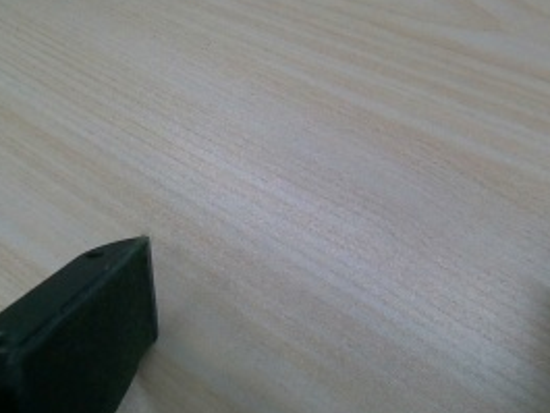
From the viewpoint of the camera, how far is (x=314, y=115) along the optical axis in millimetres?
127

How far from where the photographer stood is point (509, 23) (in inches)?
5.37

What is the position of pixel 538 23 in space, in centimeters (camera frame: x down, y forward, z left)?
(-5.8, 13.5, -8.3)

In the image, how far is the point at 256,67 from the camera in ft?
0.451

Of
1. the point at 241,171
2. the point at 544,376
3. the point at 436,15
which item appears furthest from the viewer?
the point at 436,15

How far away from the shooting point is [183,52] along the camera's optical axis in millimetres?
143

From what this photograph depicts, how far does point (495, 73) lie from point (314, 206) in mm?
69

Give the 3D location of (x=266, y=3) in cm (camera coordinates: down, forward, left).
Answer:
(-6.6, 15.0, 0.2)

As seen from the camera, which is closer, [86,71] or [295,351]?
[295,351]

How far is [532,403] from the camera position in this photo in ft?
0.286

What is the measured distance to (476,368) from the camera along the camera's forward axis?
92mm

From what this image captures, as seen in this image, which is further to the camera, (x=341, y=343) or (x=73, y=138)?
(x=73, y=138)

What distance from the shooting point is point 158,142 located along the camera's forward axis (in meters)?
0.128

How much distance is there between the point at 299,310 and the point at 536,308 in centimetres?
5.4

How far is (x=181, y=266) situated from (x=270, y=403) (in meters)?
0.038

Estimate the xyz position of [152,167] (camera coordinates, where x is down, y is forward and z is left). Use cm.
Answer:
(-1.0, 12.4, 3.2)

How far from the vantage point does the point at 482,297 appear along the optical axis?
99mm

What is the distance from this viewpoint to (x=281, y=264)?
0.107 metres

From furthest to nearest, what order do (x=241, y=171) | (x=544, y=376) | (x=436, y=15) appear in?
(x=436, y=15) > (x=241, y=171) > (x=544, y=376)

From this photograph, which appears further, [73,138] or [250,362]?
[73,138]

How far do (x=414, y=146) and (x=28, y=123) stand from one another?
108mm

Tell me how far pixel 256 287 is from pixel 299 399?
27 mm

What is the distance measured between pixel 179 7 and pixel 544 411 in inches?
6.03
